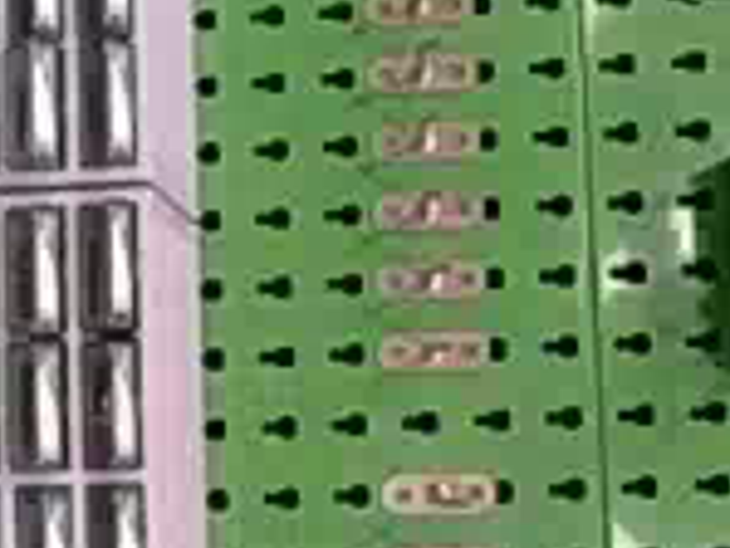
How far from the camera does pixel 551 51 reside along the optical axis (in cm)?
77.4

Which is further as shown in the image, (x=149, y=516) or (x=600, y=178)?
(x=600, y=178)

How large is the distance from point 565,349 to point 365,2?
0.954 feet

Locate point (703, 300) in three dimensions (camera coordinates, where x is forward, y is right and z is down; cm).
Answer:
(74.8, 23.6, 2.0)

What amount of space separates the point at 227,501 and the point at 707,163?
1.365ft

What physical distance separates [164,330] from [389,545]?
0.228 m

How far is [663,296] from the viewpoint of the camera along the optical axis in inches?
29.51

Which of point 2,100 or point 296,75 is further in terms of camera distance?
point 296,75

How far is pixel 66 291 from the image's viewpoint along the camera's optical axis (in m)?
0.601

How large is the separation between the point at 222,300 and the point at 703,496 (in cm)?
36.3

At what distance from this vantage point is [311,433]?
0.747 metres

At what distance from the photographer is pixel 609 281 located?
0.751 metres

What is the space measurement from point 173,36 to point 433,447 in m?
0.334

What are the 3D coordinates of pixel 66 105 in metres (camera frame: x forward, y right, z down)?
(0.619, -0.175, -0.098)

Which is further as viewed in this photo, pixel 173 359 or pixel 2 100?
pixel 173 359

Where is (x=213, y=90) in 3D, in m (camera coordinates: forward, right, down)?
(0.782, -0.112, -0.134)

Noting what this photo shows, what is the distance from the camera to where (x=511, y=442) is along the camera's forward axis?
741 millimetres

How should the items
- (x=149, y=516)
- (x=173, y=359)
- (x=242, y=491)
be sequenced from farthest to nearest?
(x=242, y=491), (x=173, y=359), (x=149, y=516)

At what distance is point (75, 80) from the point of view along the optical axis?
0.618m

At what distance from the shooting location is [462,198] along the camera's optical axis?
76.4cm

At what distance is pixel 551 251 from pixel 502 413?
0.120 metres

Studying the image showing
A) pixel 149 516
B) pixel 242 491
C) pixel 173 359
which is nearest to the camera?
pixel 149 516

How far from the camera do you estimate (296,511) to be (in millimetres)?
741
